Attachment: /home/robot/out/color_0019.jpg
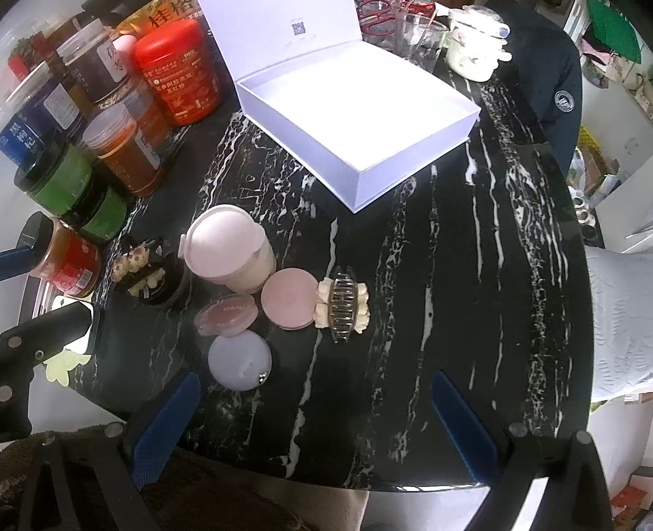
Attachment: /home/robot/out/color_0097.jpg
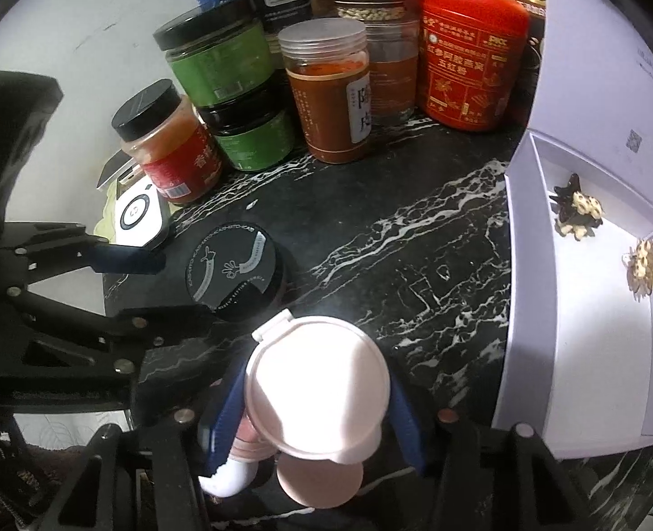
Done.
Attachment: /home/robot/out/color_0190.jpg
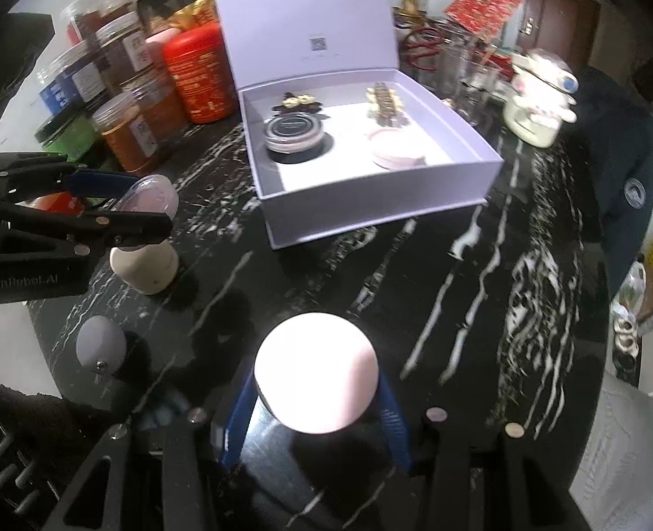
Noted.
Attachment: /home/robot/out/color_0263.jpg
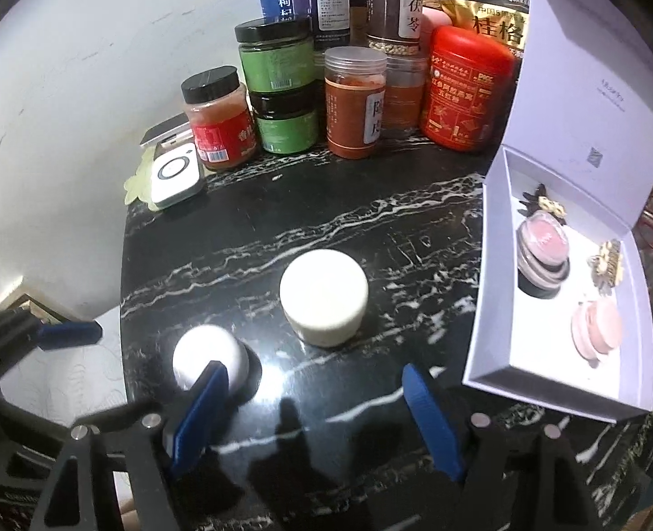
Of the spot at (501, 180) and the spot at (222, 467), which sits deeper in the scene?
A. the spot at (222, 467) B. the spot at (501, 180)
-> B
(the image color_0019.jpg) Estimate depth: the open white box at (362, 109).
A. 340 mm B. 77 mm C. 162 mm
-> A
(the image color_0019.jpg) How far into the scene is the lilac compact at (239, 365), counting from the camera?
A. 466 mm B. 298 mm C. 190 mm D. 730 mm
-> C
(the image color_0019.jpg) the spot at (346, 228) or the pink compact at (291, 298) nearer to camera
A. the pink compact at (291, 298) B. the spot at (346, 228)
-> A
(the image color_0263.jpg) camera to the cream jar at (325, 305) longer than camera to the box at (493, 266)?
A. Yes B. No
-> B
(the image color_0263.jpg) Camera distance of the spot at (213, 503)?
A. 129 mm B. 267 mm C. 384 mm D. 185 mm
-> A
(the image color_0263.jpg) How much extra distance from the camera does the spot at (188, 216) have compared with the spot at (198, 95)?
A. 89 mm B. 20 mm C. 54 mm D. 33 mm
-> C
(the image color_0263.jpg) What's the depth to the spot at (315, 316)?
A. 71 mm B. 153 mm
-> B
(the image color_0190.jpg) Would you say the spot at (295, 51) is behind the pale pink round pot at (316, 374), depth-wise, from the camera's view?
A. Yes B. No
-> A
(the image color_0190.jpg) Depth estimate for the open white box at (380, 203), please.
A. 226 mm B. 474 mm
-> A
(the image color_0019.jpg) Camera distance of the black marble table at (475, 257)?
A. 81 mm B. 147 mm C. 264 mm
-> C
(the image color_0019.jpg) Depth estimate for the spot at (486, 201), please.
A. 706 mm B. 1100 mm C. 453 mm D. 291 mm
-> D
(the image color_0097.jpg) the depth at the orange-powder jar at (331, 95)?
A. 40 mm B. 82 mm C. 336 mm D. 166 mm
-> D
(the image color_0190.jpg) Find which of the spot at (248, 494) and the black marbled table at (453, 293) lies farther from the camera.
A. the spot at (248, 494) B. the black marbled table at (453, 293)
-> B
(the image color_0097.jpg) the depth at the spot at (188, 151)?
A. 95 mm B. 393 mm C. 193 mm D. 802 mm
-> C
